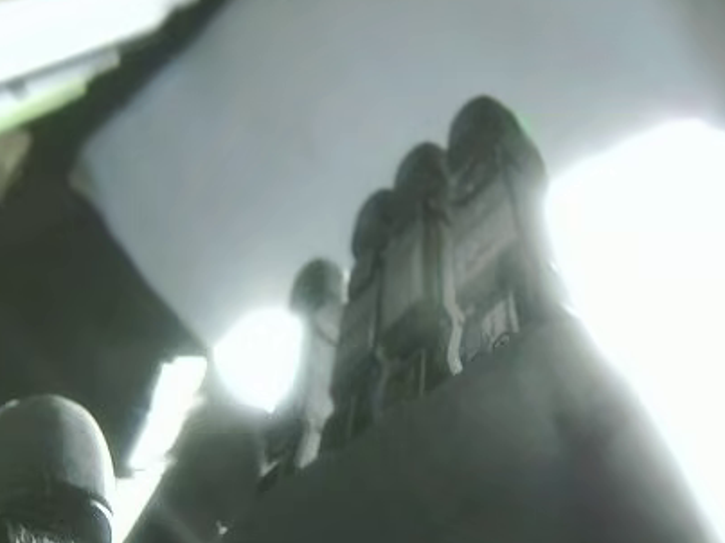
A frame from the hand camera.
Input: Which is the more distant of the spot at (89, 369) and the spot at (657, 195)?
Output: the spot at (89, 369)
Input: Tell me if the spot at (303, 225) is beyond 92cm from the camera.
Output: no
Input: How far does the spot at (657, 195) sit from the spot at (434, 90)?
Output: roughly 13.4cm
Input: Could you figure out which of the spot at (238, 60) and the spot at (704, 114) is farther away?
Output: the spot at (238, 60)
